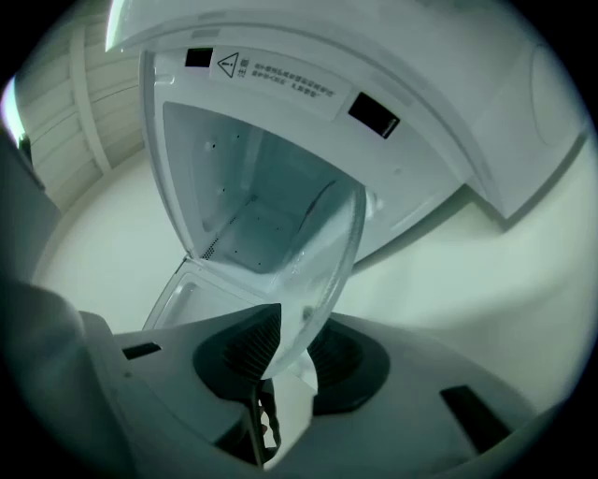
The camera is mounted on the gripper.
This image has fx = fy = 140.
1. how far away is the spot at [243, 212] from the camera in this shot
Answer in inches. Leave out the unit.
15.2
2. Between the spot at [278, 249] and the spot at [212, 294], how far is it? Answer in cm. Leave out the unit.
19.4
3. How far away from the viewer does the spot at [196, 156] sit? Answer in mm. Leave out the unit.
137
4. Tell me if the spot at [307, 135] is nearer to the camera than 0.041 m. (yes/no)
no
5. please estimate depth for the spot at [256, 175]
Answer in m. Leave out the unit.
0.370
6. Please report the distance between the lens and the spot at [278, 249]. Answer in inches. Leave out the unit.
14.9
